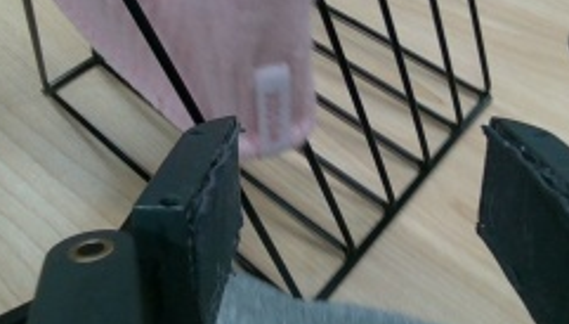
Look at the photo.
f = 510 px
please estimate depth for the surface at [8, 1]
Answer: 335 millimetres
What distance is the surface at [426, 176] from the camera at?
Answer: 251 millimetres
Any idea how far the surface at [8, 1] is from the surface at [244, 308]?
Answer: 263 millimetres
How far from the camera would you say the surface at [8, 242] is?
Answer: 241 millimetres
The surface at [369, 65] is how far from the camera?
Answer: 295 millimetres
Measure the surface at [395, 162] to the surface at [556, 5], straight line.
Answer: 177 millimetres
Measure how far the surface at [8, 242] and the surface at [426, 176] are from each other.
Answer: 197 millimetres
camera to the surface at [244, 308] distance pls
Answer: 208 millimetres
